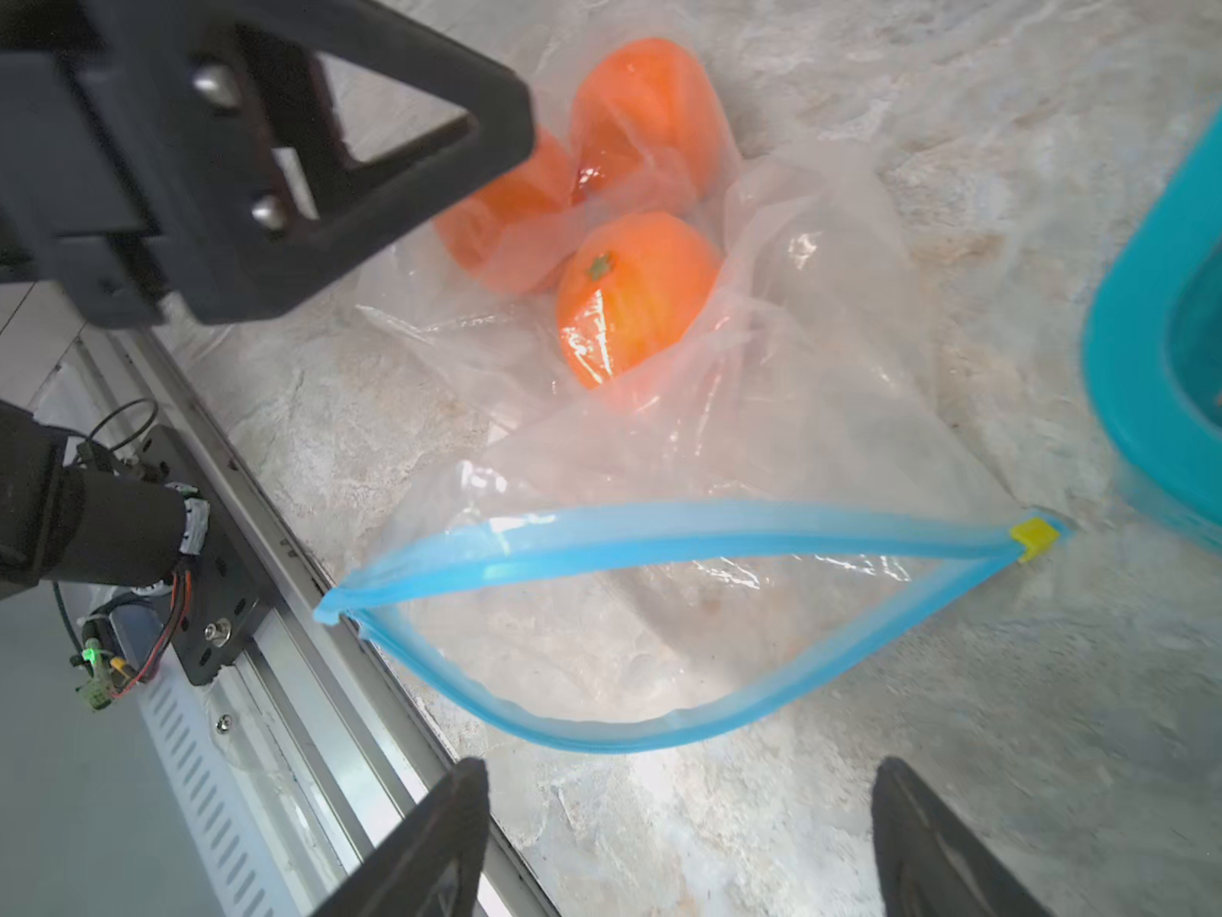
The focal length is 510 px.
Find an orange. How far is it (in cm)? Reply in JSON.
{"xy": [640, 275], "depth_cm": 21.1}
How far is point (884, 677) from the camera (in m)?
0.200
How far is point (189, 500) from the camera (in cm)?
34.6
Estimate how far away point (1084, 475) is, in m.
0.193
